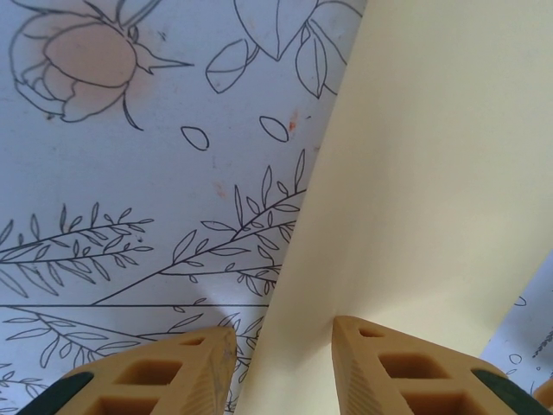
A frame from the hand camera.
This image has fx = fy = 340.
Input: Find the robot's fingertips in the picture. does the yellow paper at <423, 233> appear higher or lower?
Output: Higher
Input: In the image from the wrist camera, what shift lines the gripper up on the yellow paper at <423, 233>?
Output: 3.8 centimetres to the right and 2.6 centimetres up
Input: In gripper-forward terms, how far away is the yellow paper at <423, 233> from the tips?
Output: Approx. 1.0 centimetres
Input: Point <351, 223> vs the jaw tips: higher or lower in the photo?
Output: Higher
